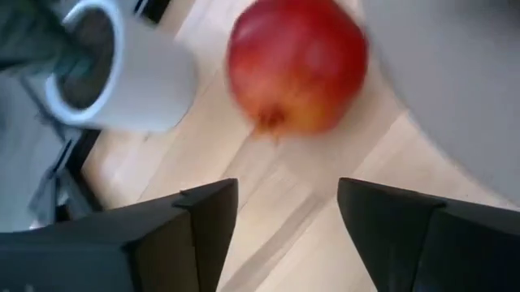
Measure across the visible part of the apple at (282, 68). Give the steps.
True size ≈ 7.8 cm
Opposite edges: (225, 68), (366, 68)
Size in pixels = 366 − 225 = 141 px
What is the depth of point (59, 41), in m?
0.156
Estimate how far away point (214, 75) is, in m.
0.239
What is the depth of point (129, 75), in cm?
17.9
